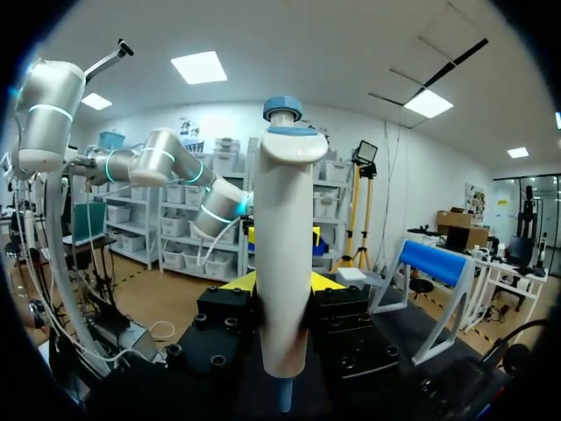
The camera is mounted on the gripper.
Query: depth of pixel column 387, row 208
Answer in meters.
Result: 2.6 m
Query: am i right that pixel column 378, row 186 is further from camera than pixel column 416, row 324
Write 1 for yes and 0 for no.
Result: 1
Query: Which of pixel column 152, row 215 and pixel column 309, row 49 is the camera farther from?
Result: Pixel column 152, row 215
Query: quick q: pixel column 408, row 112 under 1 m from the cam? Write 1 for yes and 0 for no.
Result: 0
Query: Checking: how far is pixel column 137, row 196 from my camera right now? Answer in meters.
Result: 2.0 m
